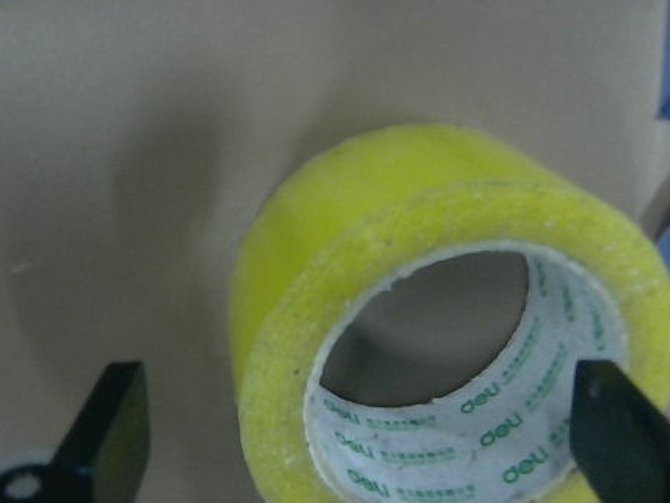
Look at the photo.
The distance separating the roll from the fingertips is 0.064 metres.
